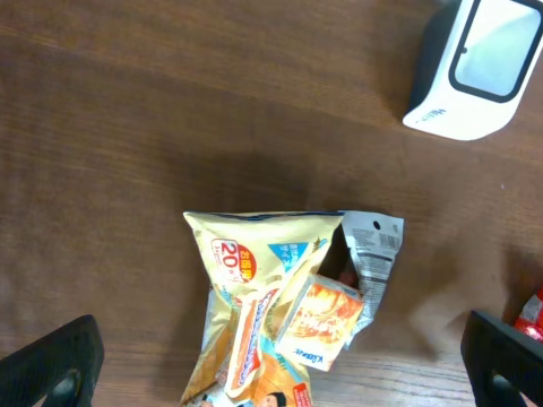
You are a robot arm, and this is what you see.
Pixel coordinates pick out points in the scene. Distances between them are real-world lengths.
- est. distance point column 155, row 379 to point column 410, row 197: 306 mm
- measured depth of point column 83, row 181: 328 mm
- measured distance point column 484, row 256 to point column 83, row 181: 416 mm
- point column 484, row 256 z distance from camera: 398 mm
